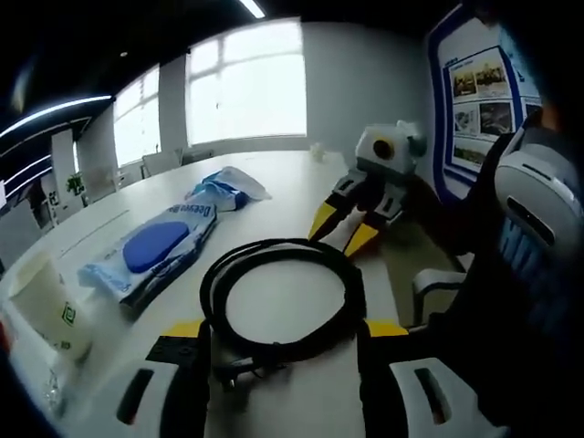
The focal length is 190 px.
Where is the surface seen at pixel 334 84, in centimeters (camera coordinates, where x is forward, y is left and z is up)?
(172.0, -51.4, 171.5)

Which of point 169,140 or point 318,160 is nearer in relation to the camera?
point 318,160

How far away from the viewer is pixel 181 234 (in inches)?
8.87

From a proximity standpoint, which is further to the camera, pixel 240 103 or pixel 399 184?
pixel 240 103

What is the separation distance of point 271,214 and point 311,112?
7.114 feet

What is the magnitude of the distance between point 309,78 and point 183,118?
1900 millimetres

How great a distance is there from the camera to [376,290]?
0.155 m

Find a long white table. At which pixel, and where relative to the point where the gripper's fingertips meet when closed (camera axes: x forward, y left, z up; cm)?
(302, 301), offset (2.5, -1.3, -0.6)

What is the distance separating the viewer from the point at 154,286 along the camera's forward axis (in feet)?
0.482

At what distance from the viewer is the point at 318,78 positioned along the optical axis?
1725 mm

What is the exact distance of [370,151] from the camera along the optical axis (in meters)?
0.206

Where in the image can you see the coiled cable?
[281,297]

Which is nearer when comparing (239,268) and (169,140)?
(239,268)

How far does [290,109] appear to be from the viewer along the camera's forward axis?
6.655 ft

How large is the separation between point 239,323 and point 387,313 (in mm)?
115

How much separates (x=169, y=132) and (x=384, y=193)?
338.2cm

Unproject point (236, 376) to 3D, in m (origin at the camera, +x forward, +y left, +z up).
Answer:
(0.084, 0.030, -0.082)

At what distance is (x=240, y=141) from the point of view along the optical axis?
2312mm

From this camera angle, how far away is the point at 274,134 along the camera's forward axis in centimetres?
222.1
